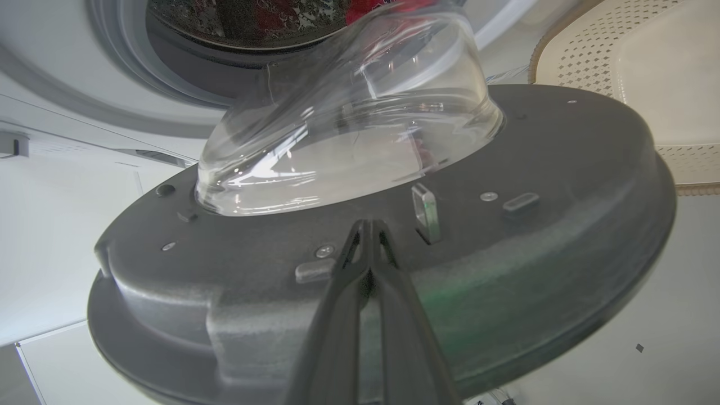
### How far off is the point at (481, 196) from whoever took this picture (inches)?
I'd estimate 5.2 inches.

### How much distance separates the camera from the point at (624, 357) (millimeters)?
Its depth is about 435 millimeters.

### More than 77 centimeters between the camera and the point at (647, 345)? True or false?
false

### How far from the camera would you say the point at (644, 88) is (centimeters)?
The point at (644, 88) sits about 33.7 centimeters away.

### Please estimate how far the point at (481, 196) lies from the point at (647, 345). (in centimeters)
Just about 52.7 centimeters.

